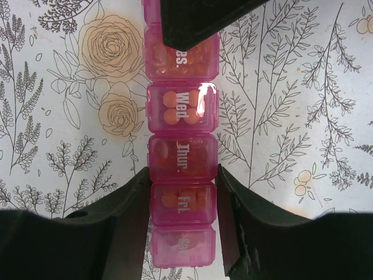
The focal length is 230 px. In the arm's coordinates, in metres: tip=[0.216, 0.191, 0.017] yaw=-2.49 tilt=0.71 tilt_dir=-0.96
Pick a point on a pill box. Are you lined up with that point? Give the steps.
Pill box: at (181, 152)
Spot straight below the gripper: (184, 172)
Offset right in the picture ~ -0.002 m
Offset up in the picture ~ 0.017 m
Picture right, in the arm's axes = (cos(yaw), sin(yaw)) = (cos(-2.49), sin(-2.49)) = (-0.795, -0.606)
Picture up, in the arm's axes = (-sin(yaw), cos(yaw)) = (0.606, -0.795)
Move = offset right * picture right + offset up * picture up = -0.002 * (-0.795, -0.606) + 0.017 * (0.606, -0.795) = (0.012, -0.012) m
New position = tip + move = (0.216, 0.191) + (0.012, -0.012) = (0.228, 0.179) m
Distance to move = sqrt(0.012**2 + (-0.012)**2) = 0.017 m
Lined up (within 0.02 m)? 0.017 < 0.02, so yes
